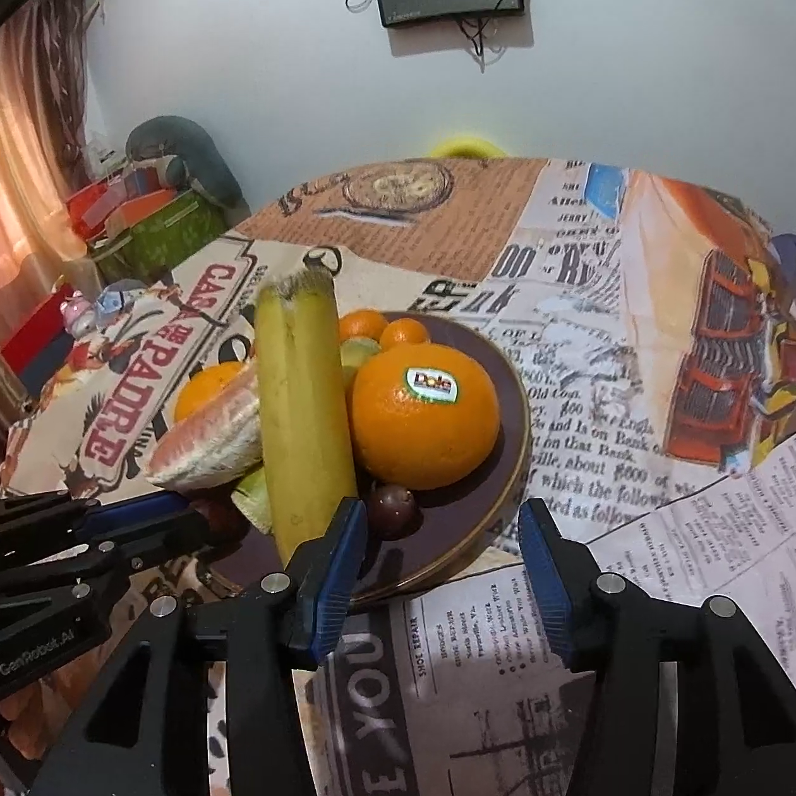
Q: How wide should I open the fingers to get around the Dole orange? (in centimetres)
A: 6.2 centimeters
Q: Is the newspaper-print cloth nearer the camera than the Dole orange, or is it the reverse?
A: The Dole orange
